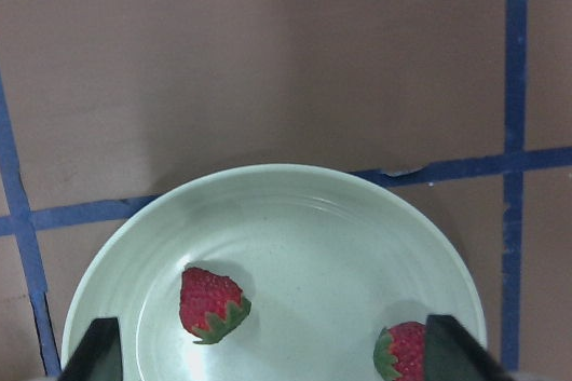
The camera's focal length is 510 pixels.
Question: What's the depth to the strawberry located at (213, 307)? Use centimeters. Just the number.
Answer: 22.0

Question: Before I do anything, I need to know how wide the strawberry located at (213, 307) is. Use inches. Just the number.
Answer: 1.1

